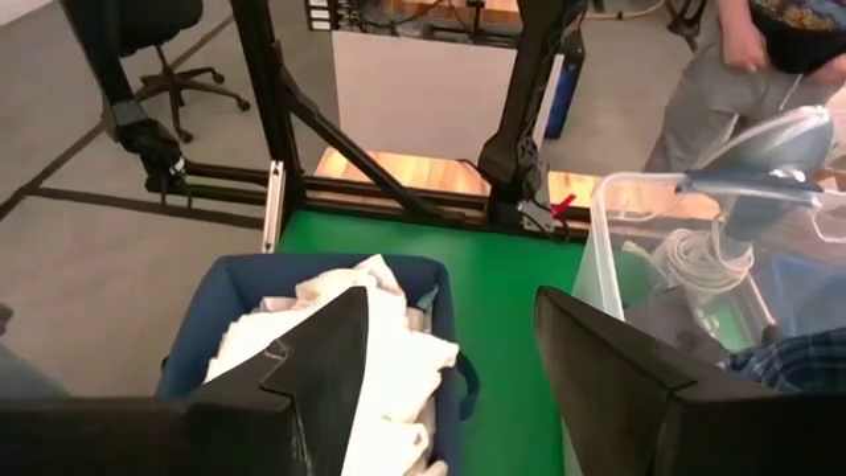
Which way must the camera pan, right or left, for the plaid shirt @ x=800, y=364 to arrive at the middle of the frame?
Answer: right
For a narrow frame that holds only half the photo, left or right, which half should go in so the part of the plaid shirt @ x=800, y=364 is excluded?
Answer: left
